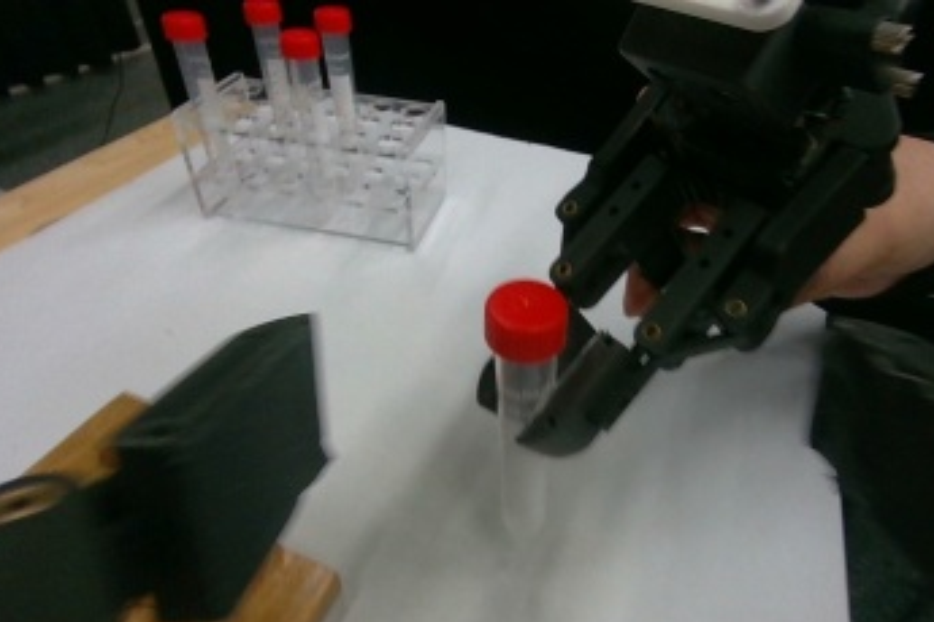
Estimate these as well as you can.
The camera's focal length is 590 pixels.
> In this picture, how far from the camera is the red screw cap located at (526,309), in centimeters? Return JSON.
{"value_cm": 15.1}
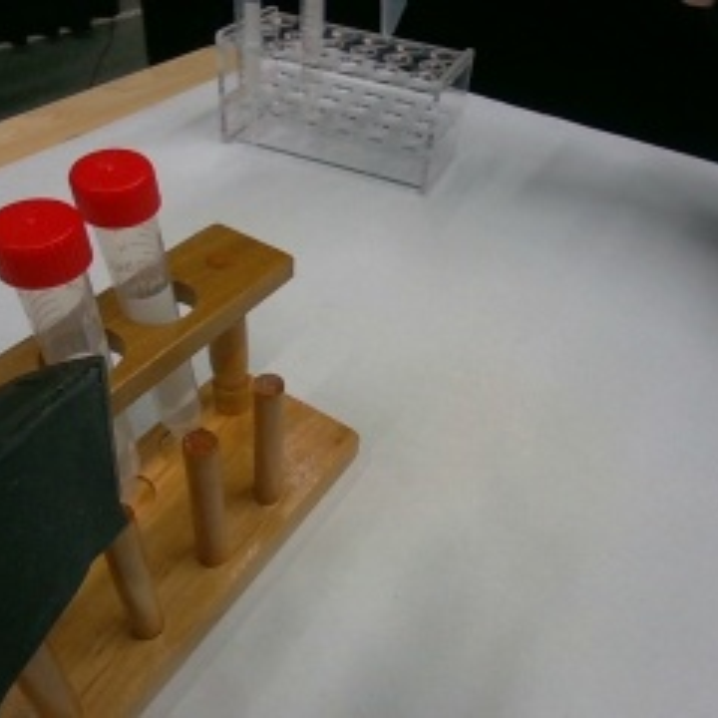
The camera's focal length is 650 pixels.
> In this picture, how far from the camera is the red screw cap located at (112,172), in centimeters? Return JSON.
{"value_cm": 16.1}
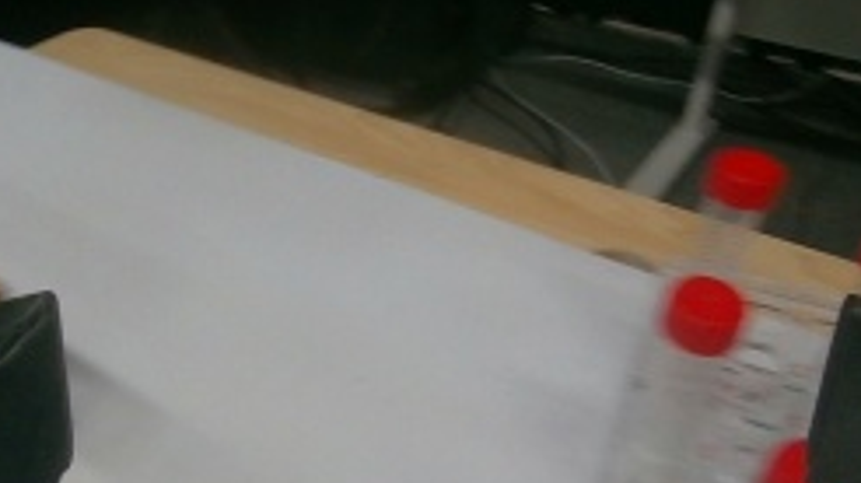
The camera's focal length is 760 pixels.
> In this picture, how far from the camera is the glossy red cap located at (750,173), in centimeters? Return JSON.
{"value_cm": 24.2}
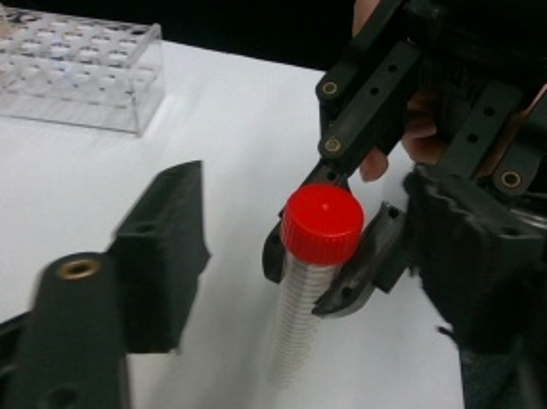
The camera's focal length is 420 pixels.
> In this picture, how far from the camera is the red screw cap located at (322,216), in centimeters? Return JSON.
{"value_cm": 10.8}
